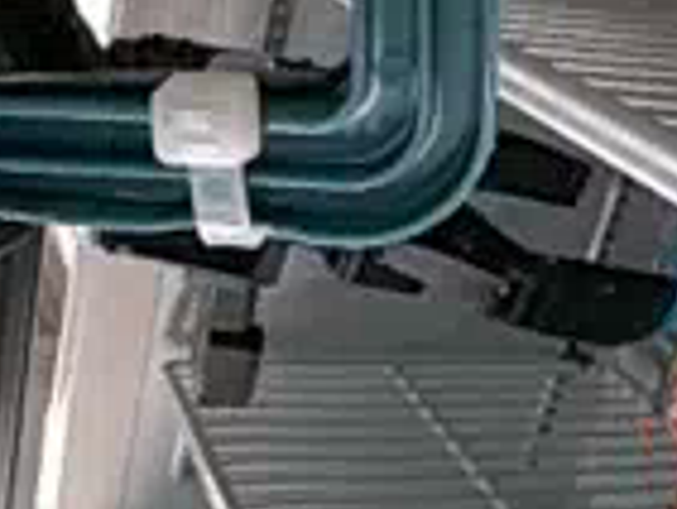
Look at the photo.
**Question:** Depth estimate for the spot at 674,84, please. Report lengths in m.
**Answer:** 0.339 m

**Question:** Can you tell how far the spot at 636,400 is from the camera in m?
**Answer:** 0.776 m

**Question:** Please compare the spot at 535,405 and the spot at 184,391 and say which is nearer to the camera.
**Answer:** The spot at 184,391

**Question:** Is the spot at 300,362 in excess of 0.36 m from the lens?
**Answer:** Yes

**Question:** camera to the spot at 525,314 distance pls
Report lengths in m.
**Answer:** 0.468 m

